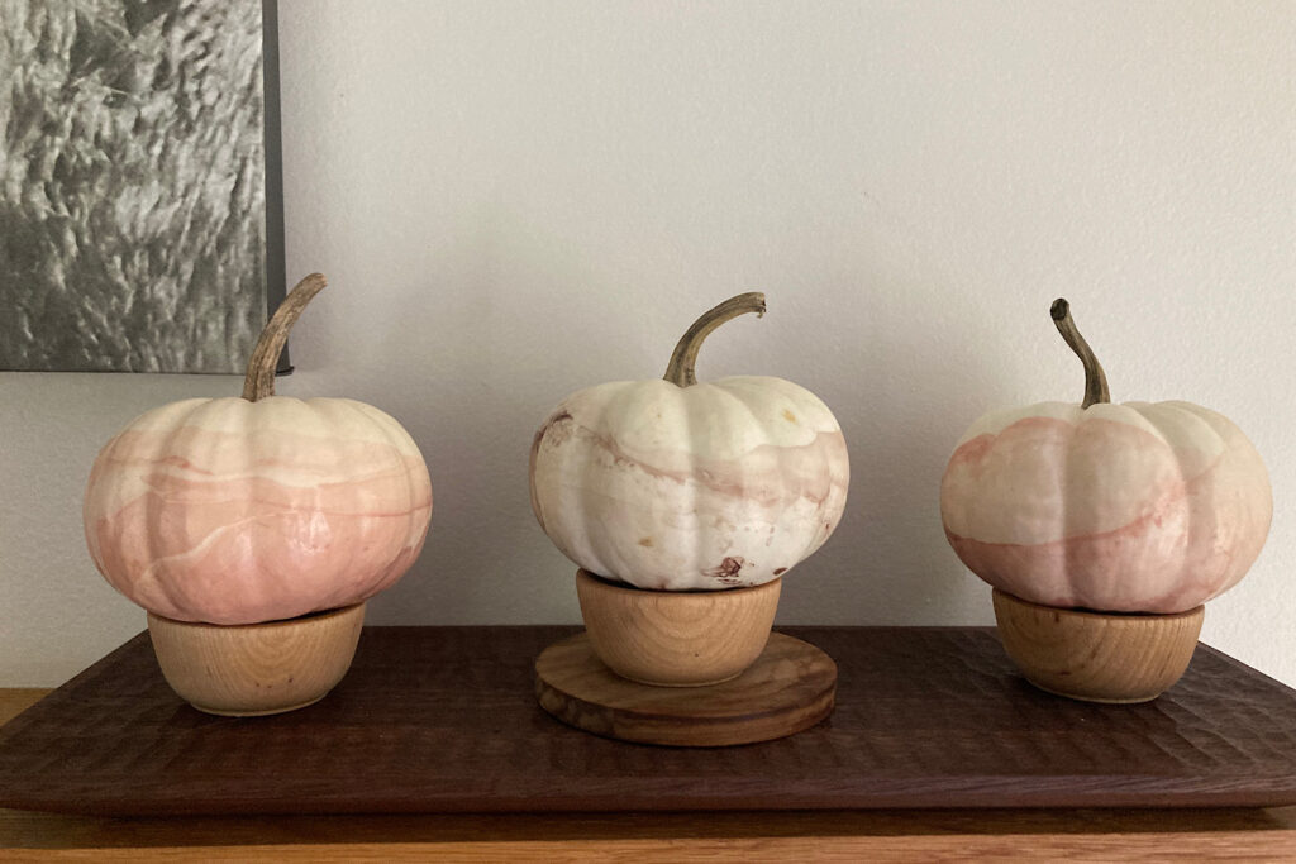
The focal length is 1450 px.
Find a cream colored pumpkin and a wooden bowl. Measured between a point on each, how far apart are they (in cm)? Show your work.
Cream colored pumpkin: pixel (257, 502), depth ≈ 40.5 cm
Wooden bowl: pixel (256, 659), depth ≈ 42.2 cm
Difference across the image ≈ 4.7 cm
Depth difference = 42.2 - 40.5 = 1.7 cm
Total distance = √(difference across the image² + depth difference²) = √(4.7² + 1.7²) = 5.0 cm
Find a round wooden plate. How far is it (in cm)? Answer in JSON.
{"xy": [691, 709], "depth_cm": 41.7}
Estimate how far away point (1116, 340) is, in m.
0.546
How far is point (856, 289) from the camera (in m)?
0.541
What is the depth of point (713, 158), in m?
0.531
